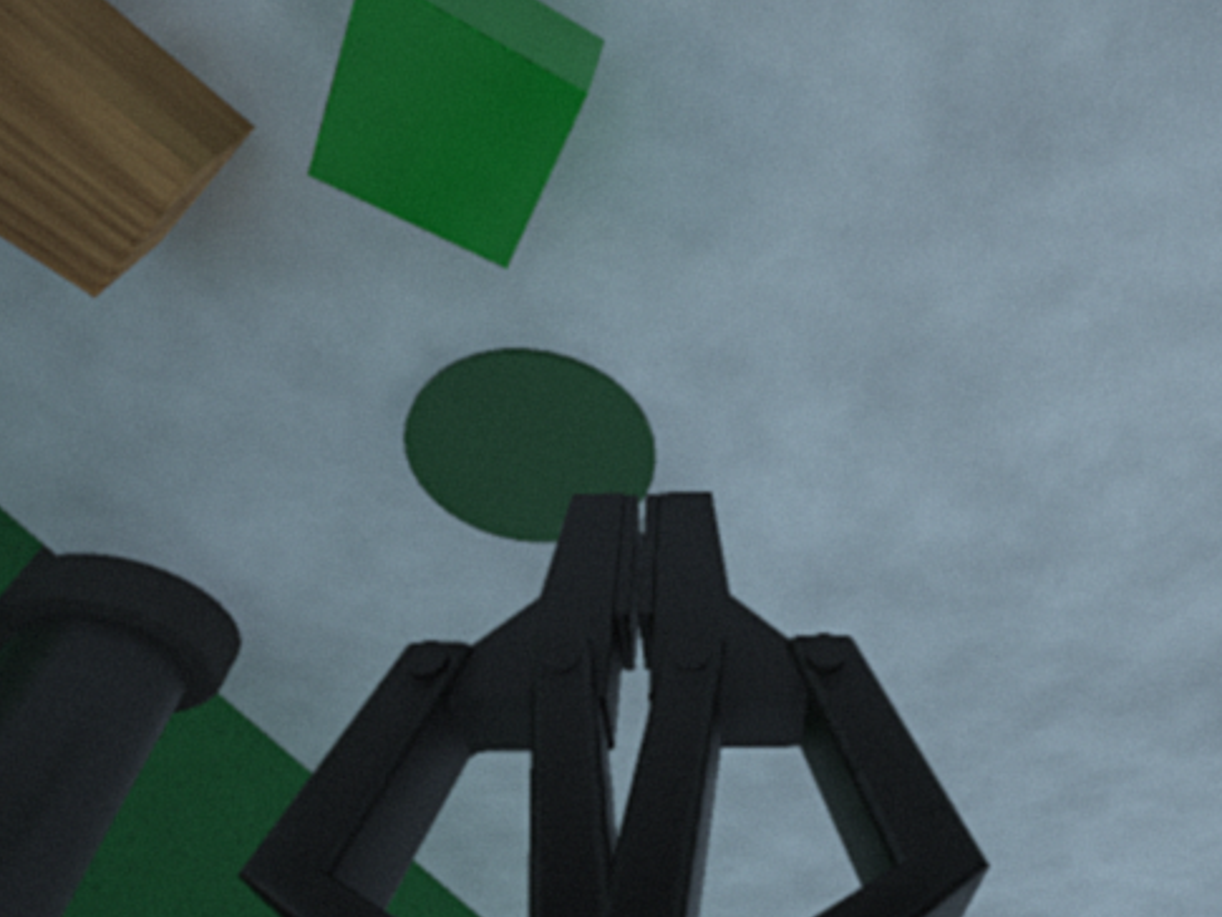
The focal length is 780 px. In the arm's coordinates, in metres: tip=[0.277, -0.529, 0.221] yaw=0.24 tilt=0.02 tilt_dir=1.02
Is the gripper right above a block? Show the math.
Block: pixel (452, 96)
Spot straight below the gripper: (661, 176)
Offset right in the picture ≈ -0.041 m
Offset up in the picture ≈ 0.036 m
Picture right, in the arm's axes = (cos(yaw), sin(yaw)) = (cos(0.24), sin(0.24)) = (0.971, 0.238)
Picture up, in the arm's axes = (-sin(yaw), cos(yaw)) = (-0.238, 0.971)
Move = offset right × picture right + offset up × picture up = -0.041 × (0.971, 0.238) + 0.036 × (-0.238, 0.971) = (-0.048, 0.025) m
Goal = tip + move = (0.277, -0.529) + (-0.048, 0.025) = (0.229, -0.504) m
Distance to move = √((-0.048)² + 0.025²) = 0.054 m
Lined up (within 0.02 m)? 0.054 ≥ 0.02, so no
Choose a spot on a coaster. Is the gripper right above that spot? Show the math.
Coaster: pixel (525, 439)
Spot straight below the gripper: (661, 176)
Offset right in the picture ≈ -0.053 m
Offset up in the picture ≈ -0.092 m
Picture right, in the arm's axes = (cos(yaw), sin(yaw)) = (cos(0.24), sin(0.24)) = (0.971, 0.238)
Picture up, in the arm's axes = (-sin(yaw), cos(yaw)) = (-0.238, 0.971)
Move = offset right × picture right + offset up × picture up = -0.053 × (0.971, 0.238) + (-0.092) × (-0.238, 0.971) = (-0.030, -0.102) m
Goal = tip + move = (0.277, -0.529) + (-0.030, -0.102) = (0.247, -0.631) m
Distance to move = √((-0.030)² + (-0.102)²) = 0.106 m
Lined up (within 0.02 m)? 0.106 ≥ 0.02, so no
